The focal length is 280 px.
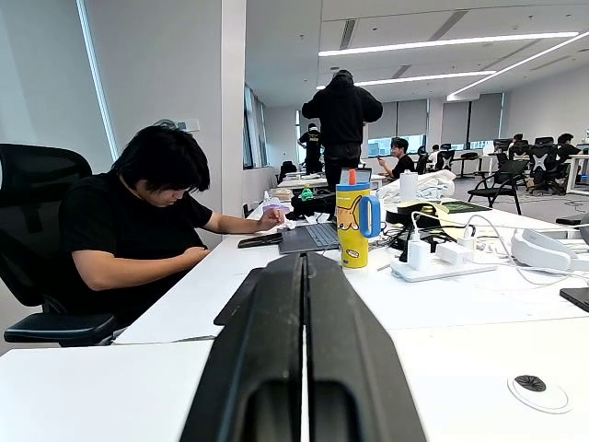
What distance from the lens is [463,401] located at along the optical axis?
0.980 ft

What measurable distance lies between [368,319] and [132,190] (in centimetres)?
94.4

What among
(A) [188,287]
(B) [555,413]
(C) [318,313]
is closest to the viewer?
(C) [318,313]

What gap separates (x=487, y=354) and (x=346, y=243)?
1.228 feet

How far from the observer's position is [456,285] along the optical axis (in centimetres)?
56.0

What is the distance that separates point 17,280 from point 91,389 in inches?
27.75

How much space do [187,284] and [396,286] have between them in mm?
485

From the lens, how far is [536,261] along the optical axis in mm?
591

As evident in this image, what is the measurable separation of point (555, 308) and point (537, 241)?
212 millimetres

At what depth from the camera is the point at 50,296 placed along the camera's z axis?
2.688 feet

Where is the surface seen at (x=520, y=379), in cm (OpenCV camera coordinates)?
(25.1, 15.7, 31.6)

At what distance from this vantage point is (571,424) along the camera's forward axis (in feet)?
0.841

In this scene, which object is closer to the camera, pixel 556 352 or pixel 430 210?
pixel 556 352

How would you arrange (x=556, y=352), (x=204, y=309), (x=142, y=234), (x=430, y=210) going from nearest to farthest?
(x=556, y=352) → (x=204, y=309) → (x=142, y=234) → (x=430, y=210)

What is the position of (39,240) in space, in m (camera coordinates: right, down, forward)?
(-0.783, -0.003, 0.832)

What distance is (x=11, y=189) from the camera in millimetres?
817

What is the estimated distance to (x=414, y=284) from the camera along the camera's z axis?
1.903ft

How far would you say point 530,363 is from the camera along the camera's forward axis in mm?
341

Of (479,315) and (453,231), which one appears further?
(453,231)

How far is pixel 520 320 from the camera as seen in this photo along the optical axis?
0.432 m

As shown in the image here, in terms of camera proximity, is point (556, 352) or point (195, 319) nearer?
point (556, 352)

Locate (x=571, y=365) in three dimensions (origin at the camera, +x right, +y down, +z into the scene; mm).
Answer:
(326, 149, 330)
